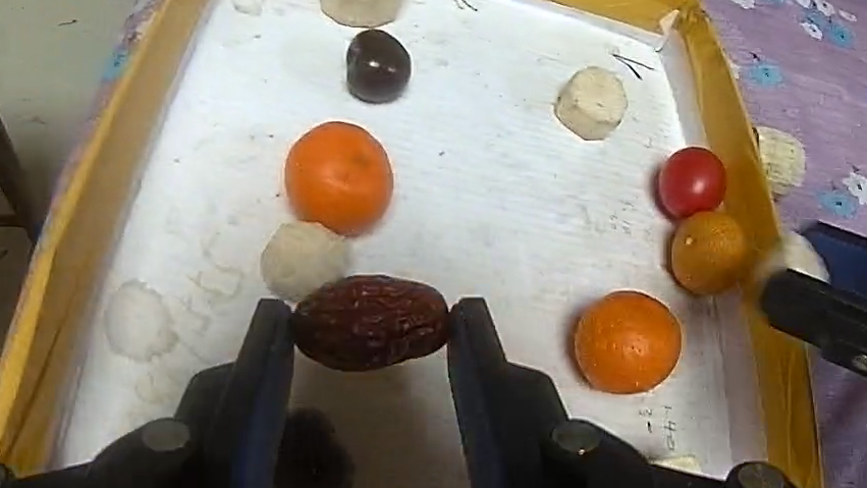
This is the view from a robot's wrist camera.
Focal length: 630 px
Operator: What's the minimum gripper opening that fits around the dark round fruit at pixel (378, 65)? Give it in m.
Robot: Something like 0.024 m.
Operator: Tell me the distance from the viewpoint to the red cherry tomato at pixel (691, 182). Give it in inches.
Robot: Depth: 8.7 in.
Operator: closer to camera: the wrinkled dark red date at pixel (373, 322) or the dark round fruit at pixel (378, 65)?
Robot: It looks like the wrinkled dark red date is nearer.
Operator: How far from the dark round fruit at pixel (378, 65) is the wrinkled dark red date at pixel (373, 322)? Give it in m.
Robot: Roughly 0.130 m.
